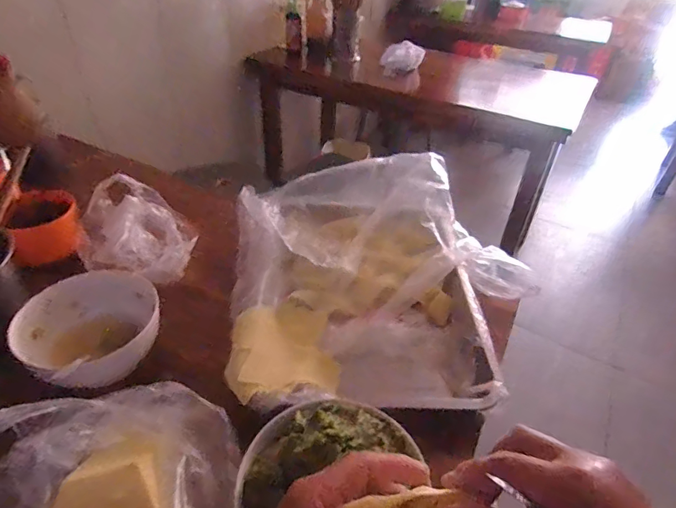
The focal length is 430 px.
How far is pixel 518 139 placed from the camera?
6.057 ft

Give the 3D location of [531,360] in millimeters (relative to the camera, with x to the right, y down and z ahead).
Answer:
(507, 278, 1134)

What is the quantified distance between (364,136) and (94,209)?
136.6cm

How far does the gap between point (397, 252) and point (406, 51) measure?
852 mm

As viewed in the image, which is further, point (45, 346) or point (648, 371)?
point (648, 371)

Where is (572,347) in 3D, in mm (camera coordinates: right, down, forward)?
(649, 258, 1198)

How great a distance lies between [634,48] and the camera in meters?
2.025

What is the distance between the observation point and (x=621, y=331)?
4.048 feet

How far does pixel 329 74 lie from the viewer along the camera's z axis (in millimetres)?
1370

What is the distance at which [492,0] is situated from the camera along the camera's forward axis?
1.849m

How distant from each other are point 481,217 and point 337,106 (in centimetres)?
81.5

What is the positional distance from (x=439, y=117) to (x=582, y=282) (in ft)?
2.993

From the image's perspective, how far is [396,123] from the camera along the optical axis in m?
1.867

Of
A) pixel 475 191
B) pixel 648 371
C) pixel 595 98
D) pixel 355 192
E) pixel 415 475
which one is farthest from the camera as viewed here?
pixel 595 98

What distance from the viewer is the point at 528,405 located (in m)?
1.032

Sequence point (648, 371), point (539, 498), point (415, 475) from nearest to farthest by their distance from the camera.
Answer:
point (539, 498) < point (415, 475) < point (648, 371)

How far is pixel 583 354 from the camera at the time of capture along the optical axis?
1.190 metres

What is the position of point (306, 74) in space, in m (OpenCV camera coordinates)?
(-0.104, -0.588, 1.420)

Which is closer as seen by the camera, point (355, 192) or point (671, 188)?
point (355, 192)

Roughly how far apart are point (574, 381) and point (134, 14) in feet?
4.634

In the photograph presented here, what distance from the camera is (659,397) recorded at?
1143 millimetres

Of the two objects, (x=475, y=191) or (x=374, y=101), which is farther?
(x=475, y=191)

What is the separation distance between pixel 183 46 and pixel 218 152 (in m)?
0.356
